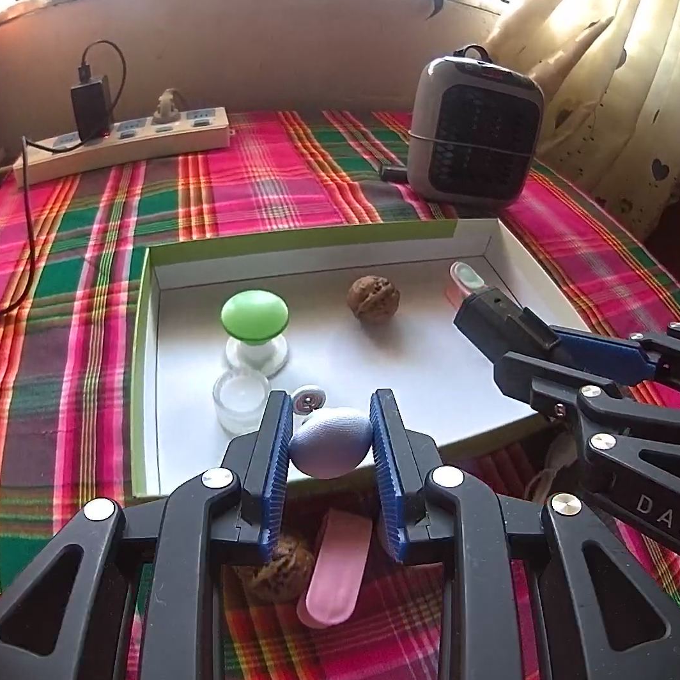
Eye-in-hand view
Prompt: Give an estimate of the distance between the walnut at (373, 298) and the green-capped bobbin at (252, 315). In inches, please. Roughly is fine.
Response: 3 inches.

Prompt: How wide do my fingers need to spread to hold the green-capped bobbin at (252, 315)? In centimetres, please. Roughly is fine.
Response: 3 centimetres.

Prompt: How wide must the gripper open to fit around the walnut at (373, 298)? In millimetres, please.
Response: 30 millimetres.

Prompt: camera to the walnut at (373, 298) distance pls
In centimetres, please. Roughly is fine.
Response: 21 centimetres.

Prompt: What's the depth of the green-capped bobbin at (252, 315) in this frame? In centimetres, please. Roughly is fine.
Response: 19 centimetres.

